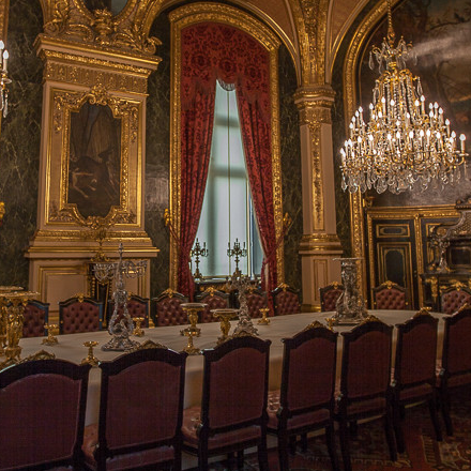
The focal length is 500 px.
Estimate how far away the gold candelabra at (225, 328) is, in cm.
367.0
